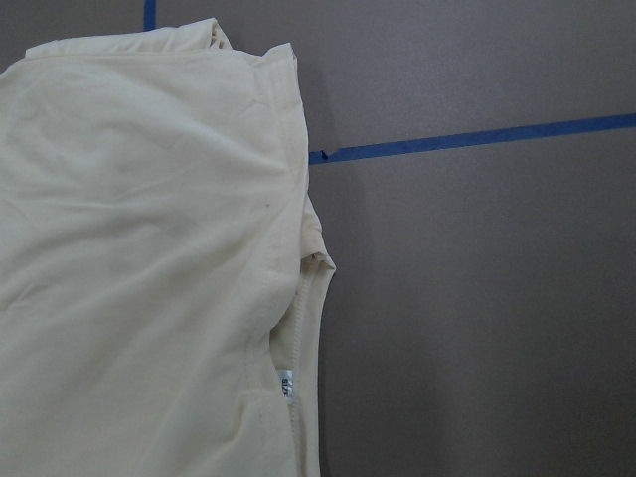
Checking the spot at <431, 189> against the spot at <503, 416>, the farther from the camera turns out to be the spot at <431, 189>.
The estimated depth of the collar seen at <297, 327> from the camera is 29 cm.
Between the spot at <36, 79> and the spot at <580, 330>, the object deeper in the scene is the spot at <36, 79>.
The spot at <591, 305> lies at roughly 28 cm from the camera.
Measured from the camera, the spot at <543, 171> is 31 cm away.
